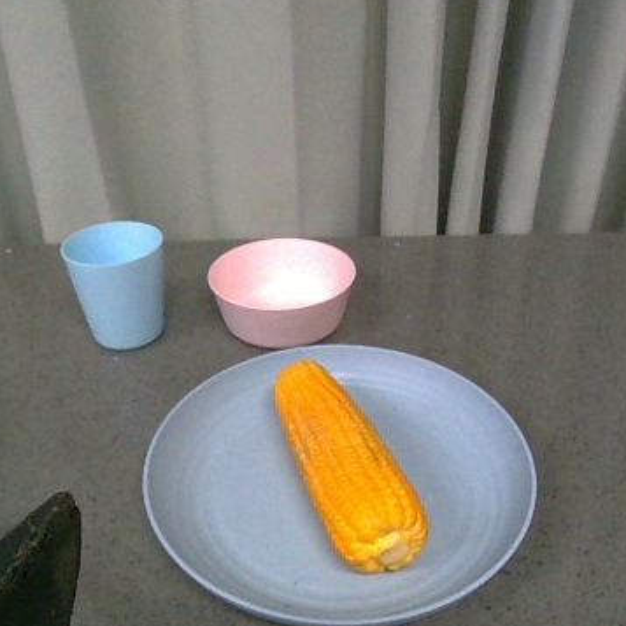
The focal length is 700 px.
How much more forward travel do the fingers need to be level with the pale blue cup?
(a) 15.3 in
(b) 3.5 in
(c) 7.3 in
(a)
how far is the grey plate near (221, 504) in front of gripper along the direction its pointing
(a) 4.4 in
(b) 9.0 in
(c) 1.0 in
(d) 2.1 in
(b)
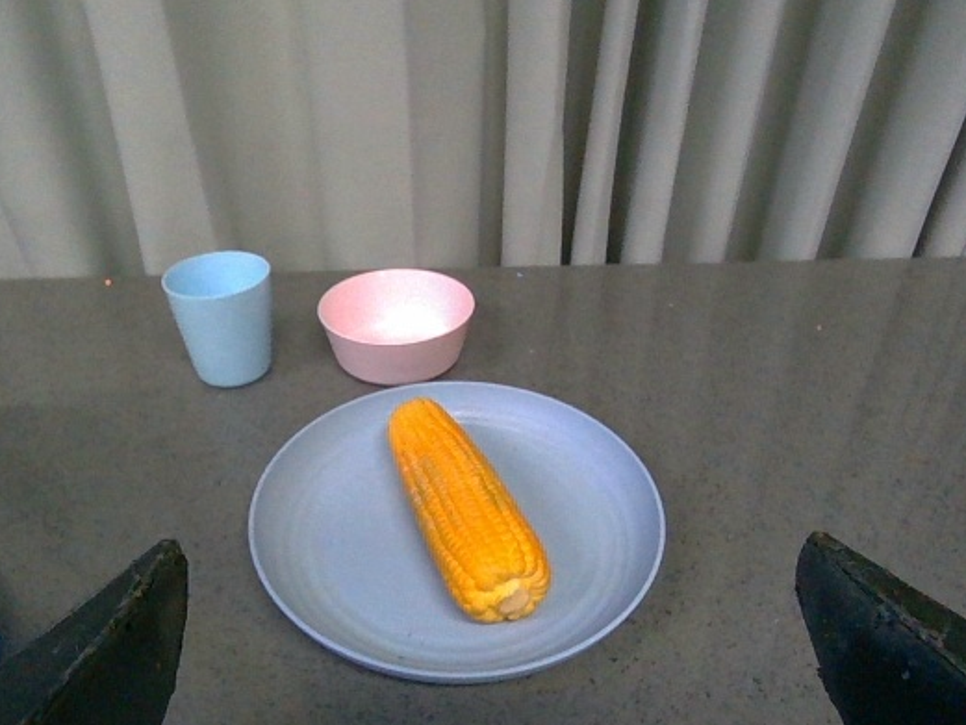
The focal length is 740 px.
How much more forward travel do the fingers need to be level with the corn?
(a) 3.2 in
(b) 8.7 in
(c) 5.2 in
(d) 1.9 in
(b)
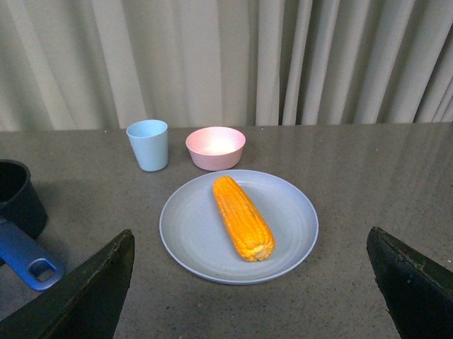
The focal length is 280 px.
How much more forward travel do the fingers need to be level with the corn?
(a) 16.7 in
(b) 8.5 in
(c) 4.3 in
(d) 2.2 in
(b)
